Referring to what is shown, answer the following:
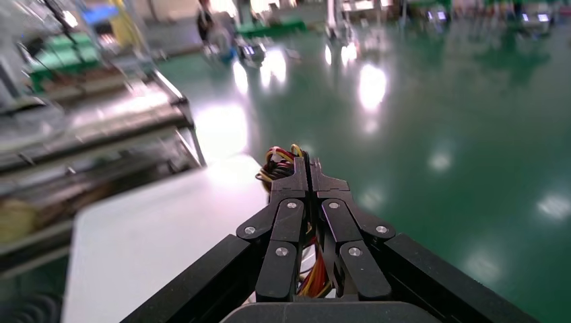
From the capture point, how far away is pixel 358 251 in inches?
3.60
